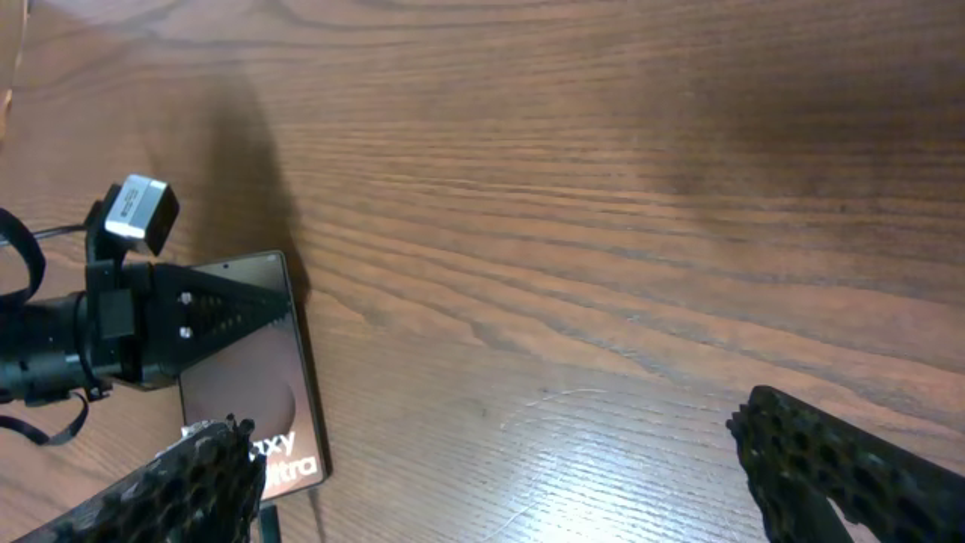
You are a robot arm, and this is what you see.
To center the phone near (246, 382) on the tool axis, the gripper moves 15.6 cm to the left and 13.2 cm down.
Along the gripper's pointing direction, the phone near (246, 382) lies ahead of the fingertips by 19.1 cm.
